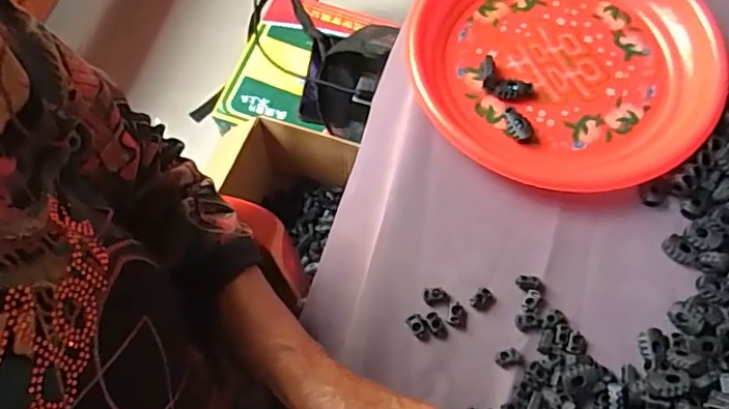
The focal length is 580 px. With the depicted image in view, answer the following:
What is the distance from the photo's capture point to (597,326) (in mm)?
381

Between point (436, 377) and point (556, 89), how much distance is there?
0.782ft

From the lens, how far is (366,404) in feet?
0.979

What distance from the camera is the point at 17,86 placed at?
8.79 inches

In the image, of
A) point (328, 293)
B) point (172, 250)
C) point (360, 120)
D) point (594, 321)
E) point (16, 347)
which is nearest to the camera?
point (16, 347)

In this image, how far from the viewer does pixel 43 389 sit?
0.191 m

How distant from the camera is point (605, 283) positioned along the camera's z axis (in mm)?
394

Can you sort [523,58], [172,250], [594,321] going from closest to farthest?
1. [172,250]
2. [594,321]
3. [523,58]

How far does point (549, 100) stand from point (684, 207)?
0.399 ft

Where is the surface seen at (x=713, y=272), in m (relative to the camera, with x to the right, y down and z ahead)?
(0.230, 0.046, 0.391)

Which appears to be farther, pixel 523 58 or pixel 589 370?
pixel 523 58

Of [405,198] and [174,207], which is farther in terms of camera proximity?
[405,198]

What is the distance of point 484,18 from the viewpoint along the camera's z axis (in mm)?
489

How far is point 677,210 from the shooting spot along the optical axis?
41.4 cm

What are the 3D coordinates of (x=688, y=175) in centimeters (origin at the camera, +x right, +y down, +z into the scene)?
(21.9, -1.9, 40.7)

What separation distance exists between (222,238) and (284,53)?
0.723m

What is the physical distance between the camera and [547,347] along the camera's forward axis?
37.5cm

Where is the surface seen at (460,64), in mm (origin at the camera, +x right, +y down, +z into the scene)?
(75, -109, 471)

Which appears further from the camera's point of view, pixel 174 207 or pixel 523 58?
pixel 523 58

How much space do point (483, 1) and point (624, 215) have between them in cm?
20.8

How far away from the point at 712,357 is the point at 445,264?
0.175m

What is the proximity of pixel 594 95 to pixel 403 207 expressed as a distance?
17.0 centimetres

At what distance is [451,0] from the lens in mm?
489
